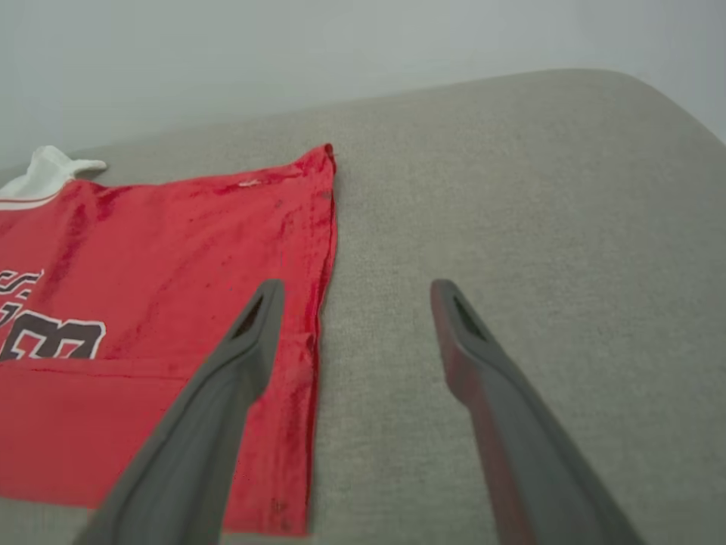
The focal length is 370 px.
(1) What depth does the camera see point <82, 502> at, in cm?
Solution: 17.8 cm
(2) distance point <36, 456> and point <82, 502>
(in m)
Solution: 0.044 m
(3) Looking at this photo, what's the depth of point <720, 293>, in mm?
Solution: 205 mm
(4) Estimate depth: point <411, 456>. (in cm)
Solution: 17.5 cm
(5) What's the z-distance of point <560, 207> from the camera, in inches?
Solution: 10.0 in
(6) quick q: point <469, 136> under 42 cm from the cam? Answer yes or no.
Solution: yes
